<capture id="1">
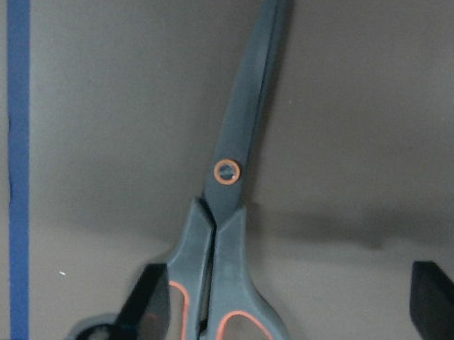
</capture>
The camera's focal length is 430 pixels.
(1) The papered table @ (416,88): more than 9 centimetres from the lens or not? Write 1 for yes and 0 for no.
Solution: 1
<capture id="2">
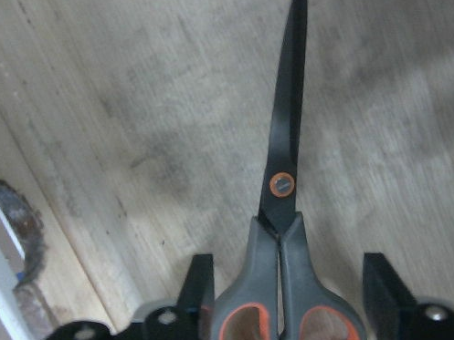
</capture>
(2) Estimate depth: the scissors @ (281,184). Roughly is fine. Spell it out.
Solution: seventeen centimetres
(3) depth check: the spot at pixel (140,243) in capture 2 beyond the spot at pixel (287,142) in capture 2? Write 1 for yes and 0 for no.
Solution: 1
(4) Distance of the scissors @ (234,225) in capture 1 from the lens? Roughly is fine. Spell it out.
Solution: eighteen centimetres
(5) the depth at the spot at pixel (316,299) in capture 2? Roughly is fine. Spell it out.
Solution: eighteen centimetres
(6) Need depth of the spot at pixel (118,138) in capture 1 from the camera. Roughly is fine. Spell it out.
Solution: nineteen centimetres
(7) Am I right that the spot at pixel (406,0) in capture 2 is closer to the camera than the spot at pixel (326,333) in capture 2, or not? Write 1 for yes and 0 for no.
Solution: 1
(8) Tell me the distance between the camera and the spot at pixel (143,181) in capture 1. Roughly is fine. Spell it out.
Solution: nineteen centimetres
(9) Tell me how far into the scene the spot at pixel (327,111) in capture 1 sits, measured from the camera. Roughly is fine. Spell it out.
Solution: seventeen centimetres
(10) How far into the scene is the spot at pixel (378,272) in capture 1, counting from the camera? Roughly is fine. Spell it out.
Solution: eighteen centimetres
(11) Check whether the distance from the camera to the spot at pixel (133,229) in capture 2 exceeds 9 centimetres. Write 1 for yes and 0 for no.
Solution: 1
